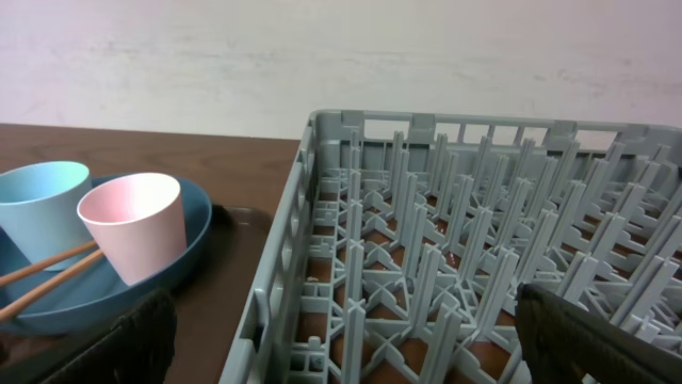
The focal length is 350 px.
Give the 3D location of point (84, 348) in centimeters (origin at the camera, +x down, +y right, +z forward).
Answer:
(3.0, -4.8, 6.5)

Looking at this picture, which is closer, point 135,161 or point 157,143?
point 135,161

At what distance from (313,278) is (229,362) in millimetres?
179

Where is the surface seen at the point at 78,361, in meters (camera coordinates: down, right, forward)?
(0.031, -0.048, 0.063)

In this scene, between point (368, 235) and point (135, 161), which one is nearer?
point (368, 235)

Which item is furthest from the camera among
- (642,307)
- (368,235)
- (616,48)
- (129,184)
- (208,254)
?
(616,48)

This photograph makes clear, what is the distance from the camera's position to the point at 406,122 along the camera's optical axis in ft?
1.53

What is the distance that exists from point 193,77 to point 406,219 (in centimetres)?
42.9

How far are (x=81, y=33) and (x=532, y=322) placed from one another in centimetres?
71.2

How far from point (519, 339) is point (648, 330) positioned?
0.26m

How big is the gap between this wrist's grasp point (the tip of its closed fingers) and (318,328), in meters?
0.20

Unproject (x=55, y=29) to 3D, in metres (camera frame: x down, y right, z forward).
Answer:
(-0.258, -0.452, 0.549)

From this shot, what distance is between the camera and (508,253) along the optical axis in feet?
0.79

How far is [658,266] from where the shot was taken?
23.9cm

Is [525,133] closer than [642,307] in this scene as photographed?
No

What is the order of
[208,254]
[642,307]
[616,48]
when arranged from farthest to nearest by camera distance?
[616,48] > [208,254] > [642,307]

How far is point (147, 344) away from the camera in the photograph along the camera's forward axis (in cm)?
8.4

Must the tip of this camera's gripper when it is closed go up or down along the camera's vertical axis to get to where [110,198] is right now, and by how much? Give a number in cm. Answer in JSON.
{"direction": "up", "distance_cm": 2.8}

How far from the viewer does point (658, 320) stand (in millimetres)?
295

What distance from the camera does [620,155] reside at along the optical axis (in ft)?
1.48

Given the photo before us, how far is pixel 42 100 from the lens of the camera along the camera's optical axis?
2.011 ft

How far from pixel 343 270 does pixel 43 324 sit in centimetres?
23.3

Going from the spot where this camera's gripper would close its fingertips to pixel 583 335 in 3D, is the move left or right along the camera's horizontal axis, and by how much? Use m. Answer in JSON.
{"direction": "right", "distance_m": 0.048}

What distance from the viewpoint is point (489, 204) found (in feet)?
1.33

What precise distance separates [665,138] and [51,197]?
2.194ft

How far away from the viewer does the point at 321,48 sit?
0.53 metres

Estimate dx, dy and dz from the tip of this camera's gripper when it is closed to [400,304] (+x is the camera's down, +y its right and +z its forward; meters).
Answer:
(0.064, 0.054, 0.204)
